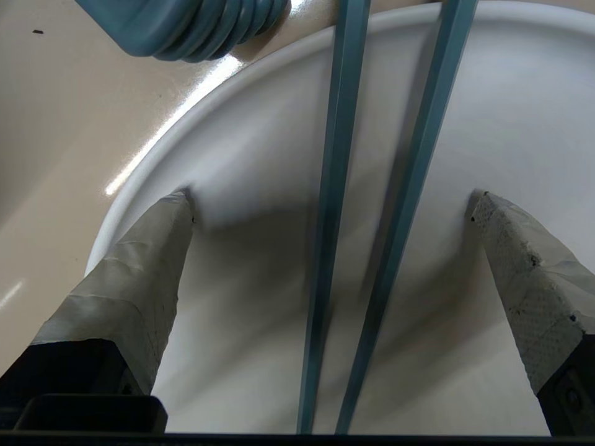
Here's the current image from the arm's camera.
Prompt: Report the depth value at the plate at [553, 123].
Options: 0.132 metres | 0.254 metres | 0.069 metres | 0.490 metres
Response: 0.132 metres

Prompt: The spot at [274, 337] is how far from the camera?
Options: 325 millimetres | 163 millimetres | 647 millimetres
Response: 163 millimetres

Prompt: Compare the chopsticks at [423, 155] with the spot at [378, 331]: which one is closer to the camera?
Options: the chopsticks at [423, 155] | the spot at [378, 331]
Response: the chopsticks at [423, 155]

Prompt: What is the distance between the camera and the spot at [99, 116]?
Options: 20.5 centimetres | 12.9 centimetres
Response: 12.9 centimetres

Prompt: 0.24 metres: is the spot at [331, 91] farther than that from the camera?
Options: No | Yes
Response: No

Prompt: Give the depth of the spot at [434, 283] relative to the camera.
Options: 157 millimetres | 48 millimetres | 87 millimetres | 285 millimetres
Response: 157 millimetres

